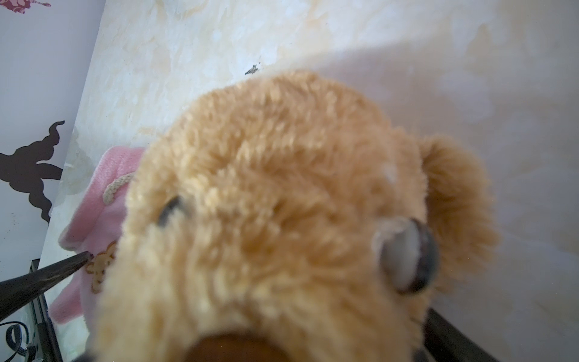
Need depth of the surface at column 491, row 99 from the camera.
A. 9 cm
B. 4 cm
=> A
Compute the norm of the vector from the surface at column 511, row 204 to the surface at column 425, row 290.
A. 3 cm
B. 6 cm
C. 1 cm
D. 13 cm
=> B
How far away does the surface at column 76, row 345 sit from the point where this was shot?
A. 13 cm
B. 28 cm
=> B
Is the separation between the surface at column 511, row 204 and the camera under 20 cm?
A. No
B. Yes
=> B
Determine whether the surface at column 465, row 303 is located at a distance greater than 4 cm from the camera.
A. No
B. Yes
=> B
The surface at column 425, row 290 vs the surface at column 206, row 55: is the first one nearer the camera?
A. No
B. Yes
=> B
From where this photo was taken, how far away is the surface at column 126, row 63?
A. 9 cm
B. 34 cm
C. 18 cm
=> B
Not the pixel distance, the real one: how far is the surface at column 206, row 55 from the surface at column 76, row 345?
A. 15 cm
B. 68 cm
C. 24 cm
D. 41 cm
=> D
